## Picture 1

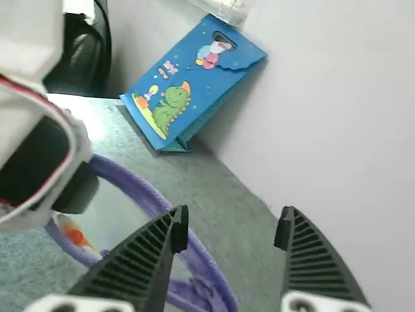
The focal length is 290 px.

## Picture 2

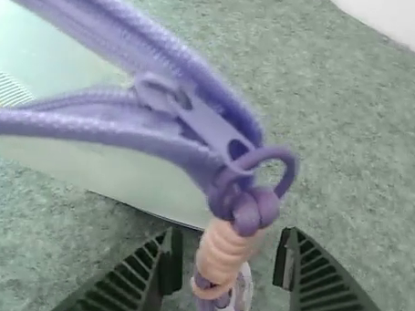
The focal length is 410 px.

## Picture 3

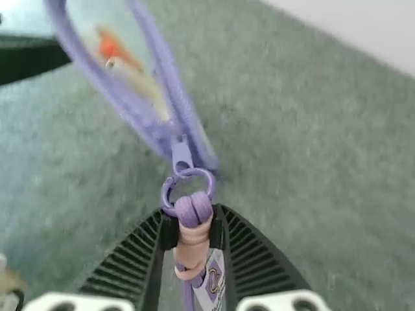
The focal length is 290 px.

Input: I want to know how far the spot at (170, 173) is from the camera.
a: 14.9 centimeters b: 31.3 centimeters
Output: b
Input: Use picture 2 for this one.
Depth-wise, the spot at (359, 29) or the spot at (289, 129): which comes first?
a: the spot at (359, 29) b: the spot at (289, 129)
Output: b
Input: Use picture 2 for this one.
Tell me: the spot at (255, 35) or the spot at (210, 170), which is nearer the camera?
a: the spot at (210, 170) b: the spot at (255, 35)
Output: a
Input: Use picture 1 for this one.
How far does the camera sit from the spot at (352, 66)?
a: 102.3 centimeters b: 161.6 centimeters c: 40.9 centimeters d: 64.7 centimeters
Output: c
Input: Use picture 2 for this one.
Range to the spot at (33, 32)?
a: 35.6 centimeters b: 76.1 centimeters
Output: a
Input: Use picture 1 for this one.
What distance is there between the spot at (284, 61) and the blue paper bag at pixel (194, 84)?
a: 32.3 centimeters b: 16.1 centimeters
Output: b
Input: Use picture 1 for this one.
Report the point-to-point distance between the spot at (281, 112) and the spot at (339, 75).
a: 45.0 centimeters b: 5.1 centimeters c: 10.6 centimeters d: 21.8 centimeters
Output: c
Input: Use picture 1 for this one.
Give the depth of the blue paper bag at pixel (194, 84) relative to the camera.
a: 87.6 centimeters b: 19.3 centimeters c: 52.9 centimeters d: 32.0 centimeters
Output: c
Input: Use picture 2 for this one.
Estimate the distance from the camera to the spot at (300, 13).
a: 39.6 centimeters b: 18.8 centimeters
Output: a
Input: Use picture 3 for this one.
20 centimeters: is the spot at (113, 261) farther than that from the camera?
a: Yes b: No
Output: b
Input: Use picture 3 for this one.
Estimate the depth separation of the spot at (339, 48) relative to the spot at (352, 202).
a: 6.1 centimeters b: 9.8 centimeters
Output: b
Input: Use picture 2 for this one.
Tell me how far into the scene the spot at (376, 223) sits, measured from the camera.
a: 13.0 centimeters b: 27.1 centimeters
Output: b
